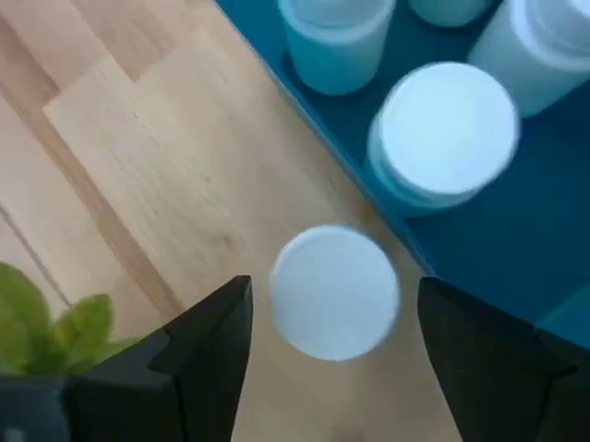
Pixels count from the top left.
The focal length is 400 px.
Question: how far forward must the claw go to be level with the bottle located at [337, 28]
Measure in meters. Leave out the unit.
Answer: 0.040

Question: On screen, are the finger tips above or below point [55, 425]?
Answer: above

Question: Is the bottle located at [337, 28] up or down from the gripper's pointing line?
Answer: up

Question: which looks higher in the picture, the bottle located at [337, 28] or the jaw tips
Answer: the bottle located at [337, 28]

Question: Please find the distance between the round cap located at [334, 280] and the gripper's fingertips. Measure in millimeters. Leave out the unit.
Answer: 9

